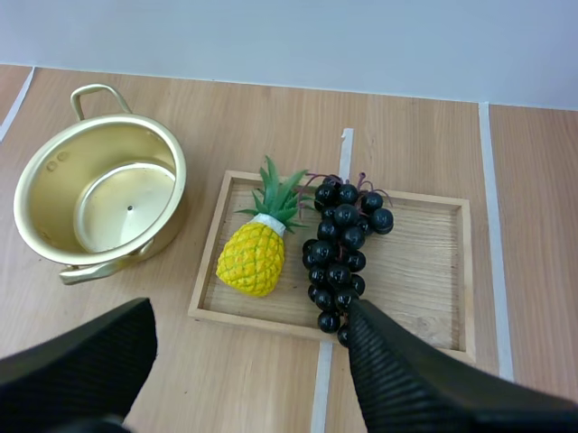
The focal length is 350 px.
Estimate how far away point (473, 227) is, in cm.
37.2
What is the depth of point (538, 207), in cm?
37.7
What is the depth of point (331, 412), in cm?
31.1
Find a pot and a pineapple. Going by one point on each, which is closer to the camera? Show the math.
Pot: at (99, 203), depth ≈ 39.5 cm
Pineapple: at (251, 259), depth ≈ 30.2 cm
Comparison: 30.2 < 39.5
Answer: pineapple
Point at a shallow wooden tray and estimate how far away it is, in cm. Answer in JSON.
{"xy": [416, 274], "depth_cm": 34.8}
